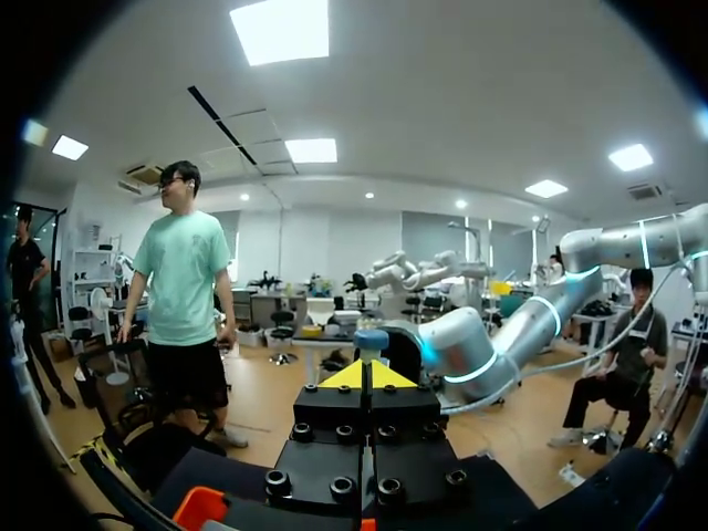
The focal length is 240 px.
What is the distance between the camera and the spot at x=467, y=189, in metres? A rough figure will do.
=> 3.54 metres
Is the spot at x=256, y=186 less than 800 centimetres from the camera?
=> yes
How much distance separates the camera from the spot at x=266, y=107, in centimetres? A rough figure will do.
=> 158 centimetres
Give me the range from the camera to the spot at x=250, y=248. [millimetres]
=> 4735 millimetres
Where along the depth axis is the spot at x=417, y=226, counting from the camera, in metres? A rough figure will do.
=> 5.18 metres
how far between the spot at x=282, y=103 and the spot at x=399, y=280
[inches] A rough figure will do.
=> 72 inches
